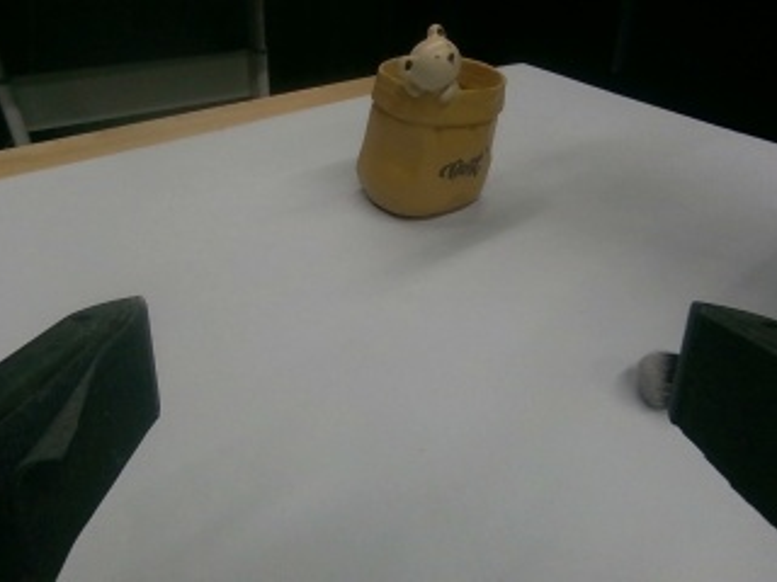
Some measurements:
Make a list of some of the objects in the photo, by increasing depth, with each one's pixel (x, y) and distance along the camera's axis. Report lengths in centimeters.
white animal figurine: [433, 66]; 26.3 cm
yellow ceramic pot: [421, 156]; 29.7 cm

